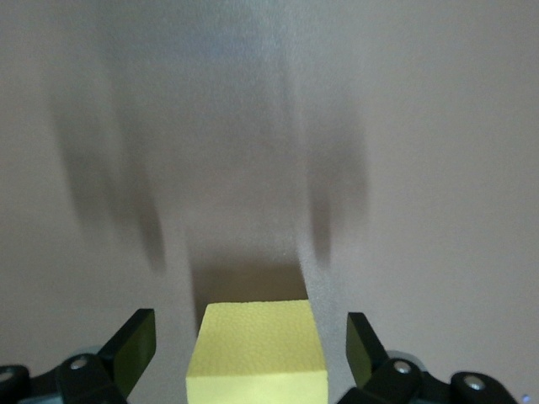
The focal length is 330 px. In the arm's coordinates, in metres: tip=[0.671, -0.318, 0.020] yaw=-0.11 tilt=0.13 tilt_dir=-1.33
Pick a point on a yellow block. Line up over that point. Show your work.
Yellow block: at (258, 355)
Where the gripper would land: (251, 328)
Offset right in the image ~ 0.004 m
Offset up in the image ~ -0.002 m
Image right, in the arm's axes = (cos(yaw), sin(yaw)) = (cos(-0.11), sin(-0.11)) = (0.994, -0.110)
Image up, in the arm's axes = (-sin(yaw), cos(yaw)) = (0.110, 0.994)
Move = offset right * image right + offset up * image up = 0.004 * (0.994, -0.110) + (-0.002) * (0.110, 0.994) = (0.004, -0.002) m
New position = tip + move = (0.671, -0.318) + (0.004, -0.002) = (0.675, -0.320) m
Distance to move = sqrt(0.004**2 + (-0.002)**2) = 0.004 m
Already lined up (within 0.02 m)? 0.004 < 0.02, so yes
